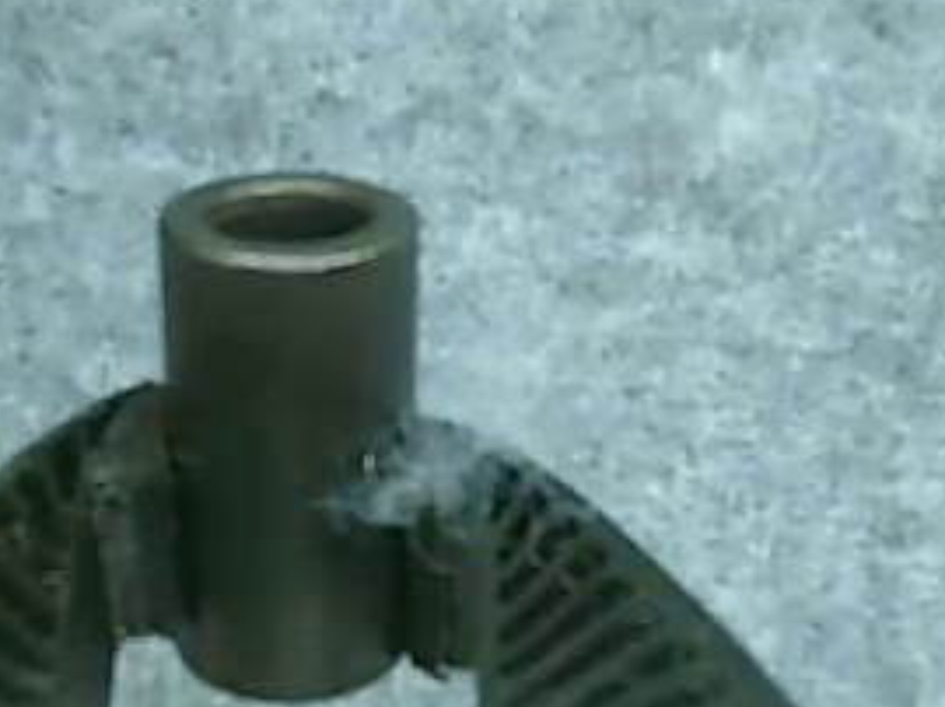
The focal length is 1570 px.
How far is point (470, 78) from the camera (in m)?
0.162
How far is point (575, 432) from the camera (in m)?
0.159
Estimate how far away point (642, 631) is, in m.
0.099
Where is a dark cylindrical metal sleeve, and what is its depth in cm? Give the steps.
Pixel: (292, 271)
Edges: (288, 176), (288, 698)
Apparent span = 698 − 176 = 522 px
Real span ≈ 3.7 cm
Distance = focal length × real span ÷ apparent span = 1570 × 3.7 ÷ 522 = 11.1 cm
